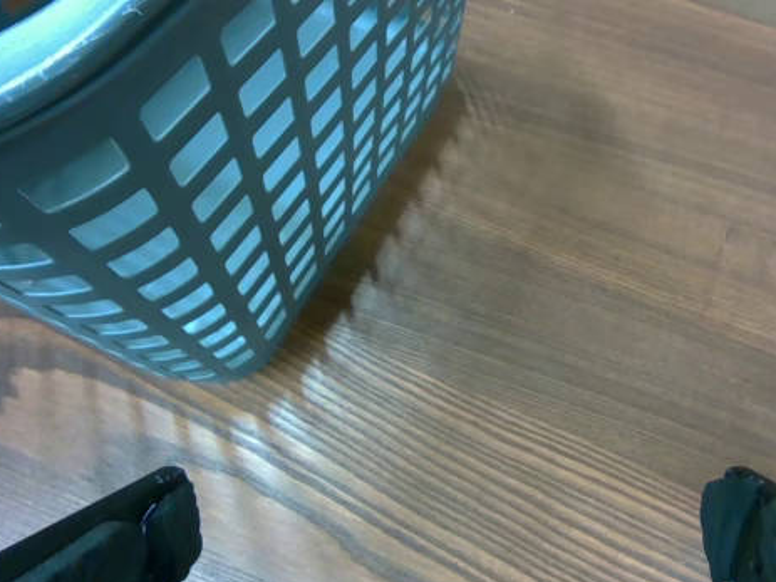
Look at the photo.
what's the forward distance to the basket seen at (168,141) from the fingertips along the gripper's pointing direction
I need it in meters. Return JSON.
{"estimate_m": 0.098}
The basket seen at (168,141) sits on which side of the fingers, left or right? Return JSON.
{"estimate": "left"}
